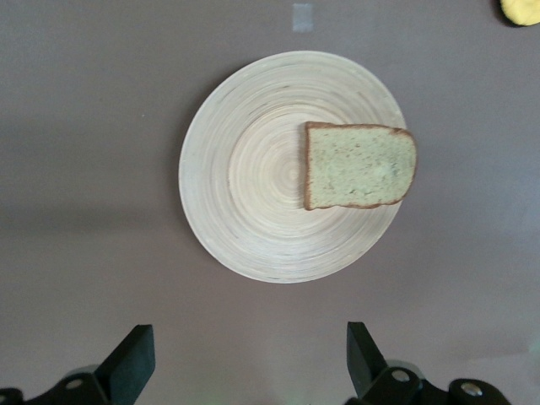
**Tell me the distance from the viewpoint to the spot at pixel (424,209). Use a full sentence.**
In camera coordinates, the spot at pixel (424,209) has a depth of 52.3 centimeters.

**In terms of distance to the camera, which is greater: the spot at pixel (481,138) or the spot at pixel (7,203)? Use a full sentence.**
Out of the spot at pixel (481,138) and the spot at pixel (7,203), the one further from the camera is the spot at pixel (481,138).

**the depth at the spot at pixel (416,115)? Use a full sentence.**
The distance between the lens and the spot at pixel (416,115) is 46.5 centimeters.

**Please tell me the depth of the spot at pixel (189,368) as seen from the camera. Use a full sentence.**
In this image, the depth of the spot at pixel (189,368) is roughly 52.3 centimeters.

**What distance separates the spot at pixel (408,159) from the camera? Use a full sentence.**
The spot at pixel (408,159) is at a depth of 41.5 centimeters.

**How far are the spot at pixel (481,138) and the spot at pixel (7,203) from each other? Use a full sentence.**
distance from the spot at pixel (481,138) to the spot at pixel (7,203) is roughly 65.5 centimeters

**How far is the spot at pixel (408,159) located from the spot at pixel (416,115)? Use a full sentence.**
In the real scene, the spot at pixel (408,159) and the spot at pixel (416,115) are separated by 9.2 centimeters, point to point.

